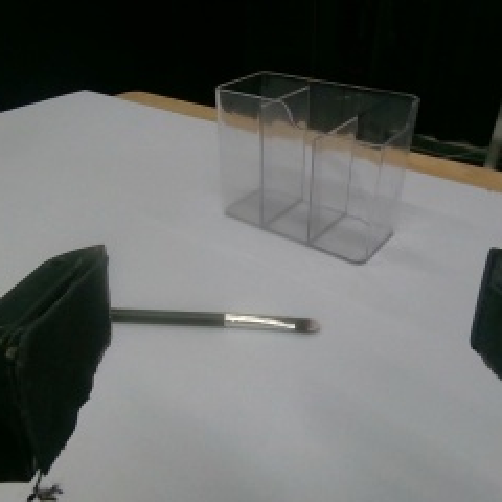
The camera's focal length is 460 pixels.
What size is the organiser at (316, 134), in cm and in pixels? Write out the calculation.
Actual span ≈ 13.2 cm
Opposite edges: (221, 152), (402, 182)
Span in pixels = sqrt((402 - 221)^2 + (182 - 152)^2) = 183 px
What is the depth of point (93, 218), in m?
0.371
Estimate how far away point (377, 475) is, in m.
0.186
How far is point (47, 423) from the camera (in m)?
0.071
